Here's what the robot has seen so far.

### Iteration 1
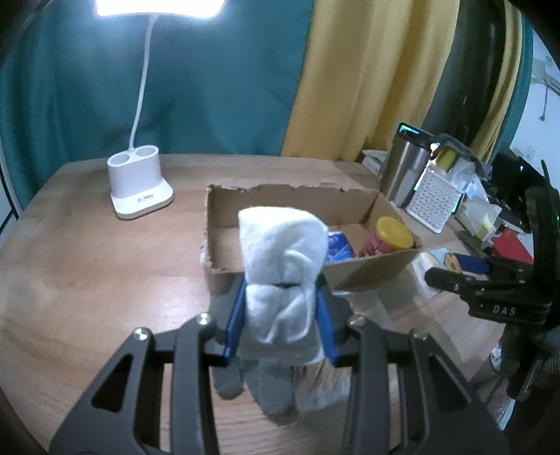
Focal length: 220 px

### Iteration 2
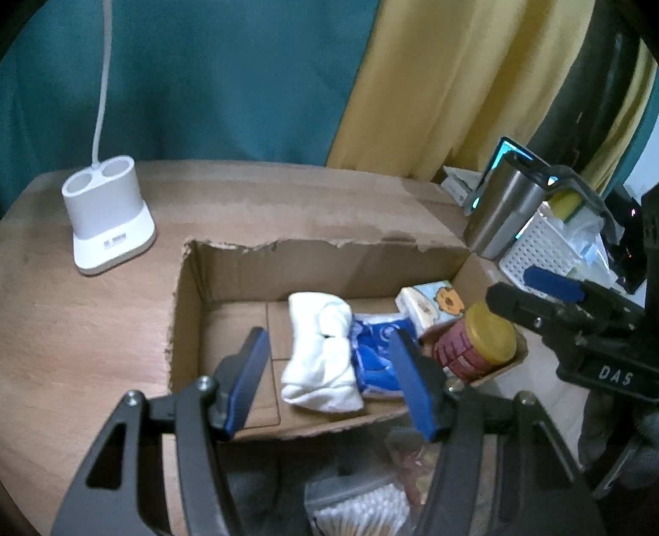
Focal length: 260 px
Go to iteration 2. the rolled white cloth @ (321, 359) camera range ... 16.4 cm
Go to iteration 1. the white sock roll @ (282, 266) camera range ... 10.0 cm
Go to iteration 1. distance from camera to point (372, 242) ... 25.5 cm
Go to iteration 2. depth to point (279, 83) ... 28.8 cm
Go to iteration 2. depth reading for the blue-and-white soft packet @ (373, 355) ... 18.9 cm
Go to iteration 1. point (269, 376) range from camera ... 14.5 cm
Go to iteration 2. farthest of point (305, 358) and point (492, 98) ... point (492, 98)
